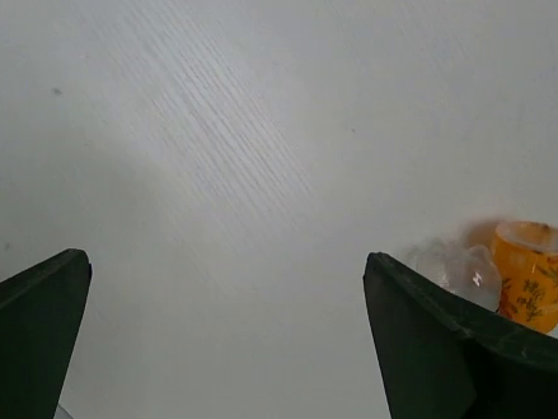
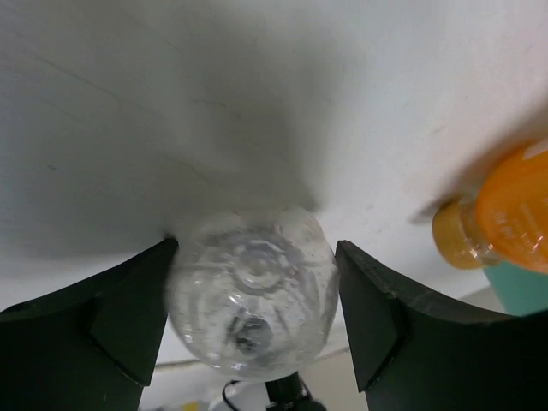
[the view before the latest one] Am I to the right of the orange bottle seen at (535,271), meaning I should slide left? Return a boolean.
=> false
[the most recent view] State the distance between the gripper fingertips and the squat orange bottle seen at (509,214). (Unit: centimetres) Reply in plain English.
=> Something like 11.4 cm.
